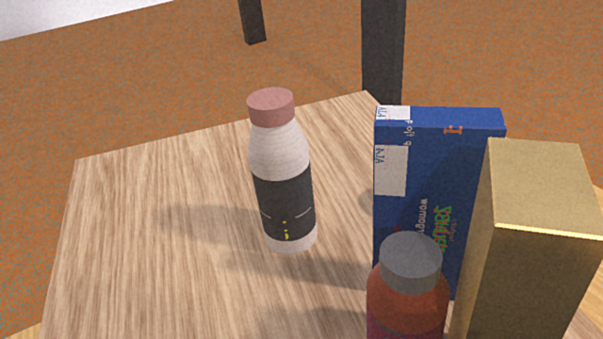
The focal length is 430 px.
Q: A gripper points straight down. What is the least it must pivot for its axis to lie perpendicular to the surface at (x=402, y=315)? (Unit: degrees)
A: 64 deg
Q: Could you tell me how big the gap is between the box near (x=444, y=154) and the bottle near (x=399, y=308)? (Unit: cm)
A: 1.8 cm
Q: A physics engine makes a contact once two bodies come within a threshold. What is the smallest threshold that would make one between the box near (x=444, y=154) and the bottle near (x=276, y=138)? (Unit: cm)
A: 5.3 cm
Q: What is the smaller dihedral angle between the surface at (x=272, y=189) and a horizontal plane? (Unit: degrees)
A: 90 deg
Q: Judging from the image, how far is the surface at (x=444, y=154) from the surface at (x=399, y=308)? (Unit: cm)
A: 8.0 cm
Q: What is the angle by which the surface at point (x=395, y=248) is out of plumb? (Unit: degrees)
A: 90 deg
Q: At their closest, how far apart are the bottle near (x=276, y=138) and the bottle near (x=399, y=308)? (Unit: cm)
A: 8.2 cm
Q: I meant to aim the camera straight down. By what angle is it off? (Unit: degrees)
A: 52 deg
